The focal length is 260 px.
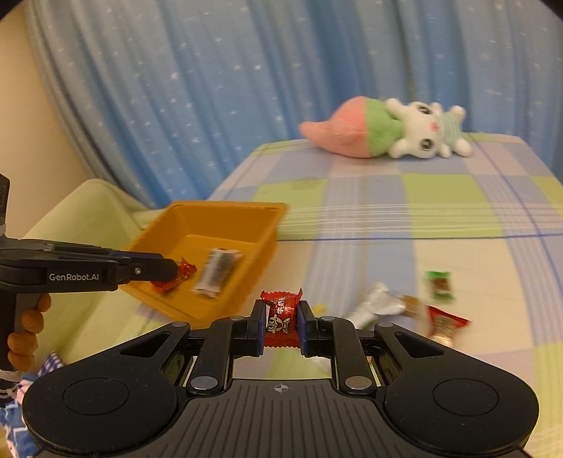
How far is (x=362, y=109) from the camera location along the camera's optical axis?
1.505ft

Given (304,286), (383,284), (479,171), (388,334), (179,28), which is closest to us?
(388,334)

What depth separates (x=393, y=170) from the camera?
0.471 meters

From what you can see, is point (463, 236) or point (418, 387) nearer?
point (418, 387)

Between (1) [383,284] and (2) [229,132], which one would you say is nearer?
(1) [383,284]

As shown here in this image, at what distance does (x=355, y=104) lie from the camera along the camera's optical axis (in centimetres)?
47.5

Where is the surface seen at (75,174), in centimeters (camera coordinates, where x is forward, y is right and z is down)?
(108.9, -113.0, -38.0)

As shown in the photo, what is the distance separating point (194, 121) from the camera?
32.63 inches

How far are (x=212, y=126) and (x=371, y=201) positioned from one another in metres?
0.680

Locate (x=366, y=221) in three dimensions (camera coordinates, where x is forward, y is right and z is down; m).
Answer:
(0.389, 0.132, -0.035)

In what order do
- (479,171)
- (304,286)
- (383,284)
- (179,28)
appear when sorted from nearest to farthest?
1. (383,284)
2. (304,286)
3. (479,171)
4. (179,28)

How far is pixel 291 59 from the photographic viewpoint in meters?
0.609

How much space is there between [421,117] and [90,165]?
1.487 meters

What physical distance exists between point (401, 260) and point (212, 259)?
0.270m

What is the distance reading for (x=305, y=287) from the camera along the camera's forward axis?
33.4 centimetres

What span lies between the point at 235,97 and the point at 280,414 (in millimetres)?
872

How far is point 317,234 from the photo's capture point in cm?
40.2

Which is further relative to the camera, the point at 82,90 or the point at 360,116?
the point at 82,90

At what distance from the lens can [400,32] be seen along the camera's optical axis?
1.450 ft

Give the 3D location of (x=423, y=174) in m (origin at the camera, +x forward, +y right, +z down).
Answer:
(0.437, 0.271, -0.133)

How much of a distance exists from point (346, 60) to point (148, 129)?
0.820 meters

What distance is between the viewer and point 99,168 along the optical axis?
1085mm

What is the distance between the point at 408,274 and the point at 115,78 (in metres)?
1.200
